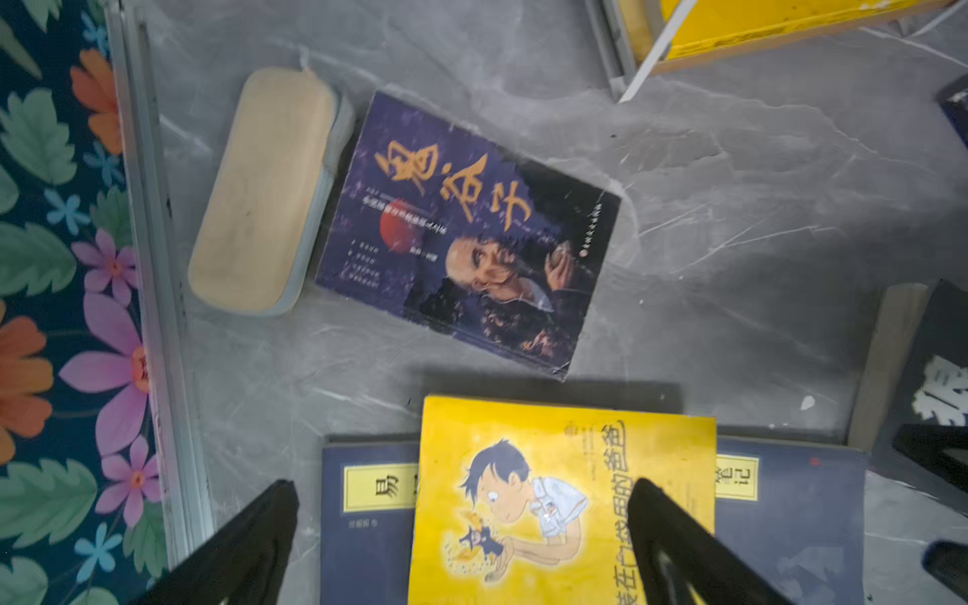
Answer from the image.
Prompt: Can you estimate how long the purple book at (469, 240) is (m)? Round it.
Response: approximately 0.21 m

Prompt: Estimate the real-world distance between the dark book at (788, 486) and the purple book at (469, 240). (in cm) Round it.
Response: approximately 30 cm

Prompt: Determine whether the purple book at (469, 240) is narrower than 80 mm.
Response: no

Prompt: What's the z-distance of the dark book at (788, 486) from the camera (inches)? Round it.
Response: approximately 10 in

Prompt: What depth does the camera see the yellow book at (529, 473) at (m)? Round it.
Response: approximately 0.24 m

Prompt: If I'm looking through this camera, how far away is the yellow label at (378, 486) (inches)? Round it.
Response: approximately 10 in

